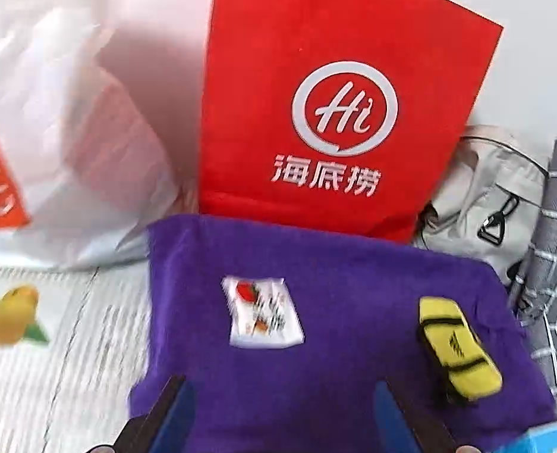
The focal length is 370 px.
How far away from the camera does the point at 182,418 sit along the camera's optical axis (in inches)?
3.66

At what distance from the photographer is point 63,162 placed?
200 mm

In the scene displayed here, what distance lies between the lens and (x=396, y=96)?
10.70 inches

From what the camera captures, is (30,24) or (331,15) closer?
(30,24)

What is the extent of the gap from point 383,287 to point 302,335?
105mm

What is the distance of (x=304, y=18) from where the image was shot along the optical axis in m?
0.232

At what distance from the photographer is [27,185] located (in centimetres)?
20.3

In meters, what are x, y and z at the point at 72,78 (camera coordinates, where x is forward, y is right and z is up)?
(0.178, -0.119, 0.092)

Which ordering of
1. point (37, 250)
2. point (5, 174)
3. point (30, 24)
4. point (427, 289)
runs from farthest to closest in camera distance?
point (427, 289), point (37, 250), point (5, 174), point (30, 24)

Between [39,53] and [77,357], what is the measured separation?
0.218 m

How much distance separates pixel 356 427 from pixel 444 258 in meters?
0.210

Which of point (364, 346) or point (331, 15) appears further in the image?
point (364, 346)

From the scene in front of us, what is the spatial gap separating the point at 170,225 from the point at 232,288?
0.259ft

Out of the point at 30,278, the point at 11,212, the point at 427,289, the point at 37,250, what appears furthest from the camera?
the point at 427,289

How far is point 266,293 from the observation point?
30.4 cm

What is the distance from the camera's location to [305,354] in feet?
0.911

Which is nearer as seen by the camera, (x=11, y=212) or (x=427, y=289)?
(x=11, y=212)

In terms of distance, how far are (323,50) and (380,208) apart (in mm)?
163

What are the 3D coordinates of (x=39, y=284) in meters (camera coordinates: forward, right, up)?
(0.277, -0.217, -0.043)

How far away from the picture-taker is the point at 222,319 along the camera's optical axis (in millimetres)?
270

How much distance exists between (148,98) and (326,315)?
29.5 cm

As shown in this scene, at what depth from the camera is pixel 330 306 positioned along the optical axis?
12.60 inches

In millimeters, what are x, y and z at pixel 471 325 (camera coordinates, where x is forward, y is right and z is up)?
(336, 203, -97)
